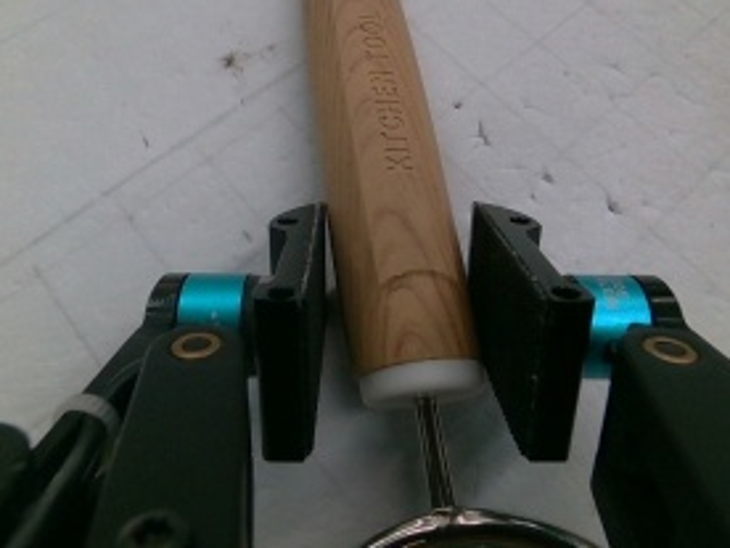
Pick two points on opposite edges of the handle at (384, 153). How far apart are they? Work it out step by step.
Real size ≈ 1.9 cm
Edges: (326, 164), (435, 144)
Size in the image = √((435 - 326)² + (164 - 144)²) = 111 px
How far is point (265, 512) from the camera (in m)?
0.094
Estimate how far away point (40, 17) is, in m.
0.137
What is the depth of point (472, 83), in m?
0.133
